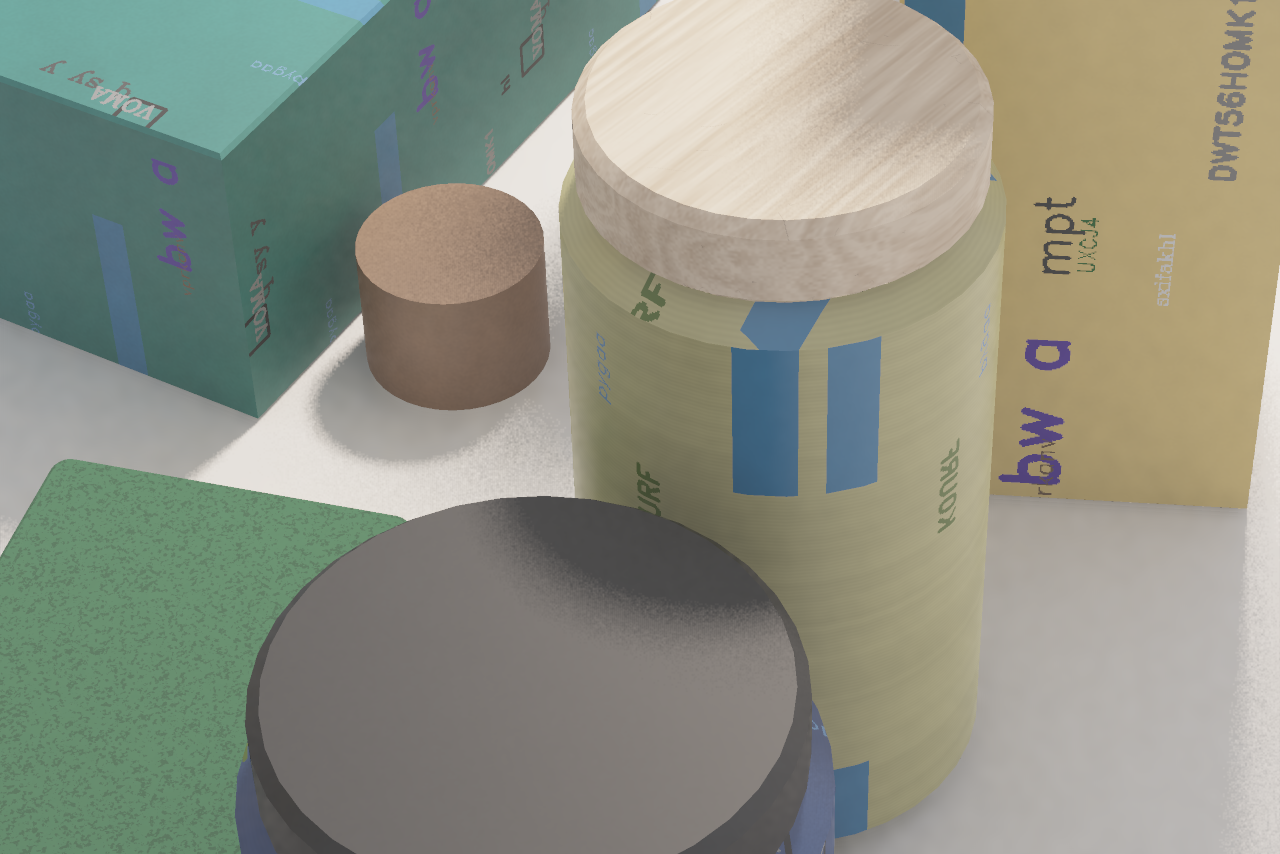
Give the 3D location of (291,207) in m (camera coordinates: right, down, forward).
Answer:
(-0.064, -0.040, 0.616)

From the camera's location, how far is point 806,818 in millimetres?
455

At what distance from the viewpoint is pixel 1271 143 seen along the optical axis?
549 mm

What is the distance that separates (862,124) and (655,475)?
62 millimetres

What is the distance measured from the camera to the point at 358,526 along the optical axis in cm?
57.5

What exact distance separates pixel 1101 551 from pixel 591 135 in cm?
16.6

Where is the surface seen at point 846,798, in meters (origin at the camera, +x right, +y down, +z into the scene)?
(0.033, 0.060, 0.539)

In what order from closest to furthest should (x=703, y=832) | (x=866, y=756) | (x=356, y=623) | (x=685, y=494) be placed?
1. (x=703, y=832)
2. (x=356, y=623)
3. (x=685, y=494)
4. (x=866, y=756)

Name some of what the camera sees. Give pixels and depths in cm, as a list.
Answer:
- cylinder [453,296]: 61.6 cm

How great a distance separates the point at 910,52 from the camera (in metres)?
0.489

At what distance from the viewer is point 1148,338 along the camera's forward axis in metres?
0.581

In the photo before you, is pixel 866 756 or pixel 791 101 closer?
pixel 791 101

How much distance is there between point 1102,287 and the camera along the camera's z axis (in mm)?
574

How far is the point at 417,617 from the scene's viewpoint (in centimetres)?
46.1

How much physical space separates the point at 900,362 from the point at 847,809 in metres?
0.095

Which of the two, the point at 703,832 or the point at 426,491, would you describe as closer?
the point at 703,832

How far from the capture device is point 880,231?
18.25 inches

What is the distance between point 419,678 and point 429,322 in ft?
0.570
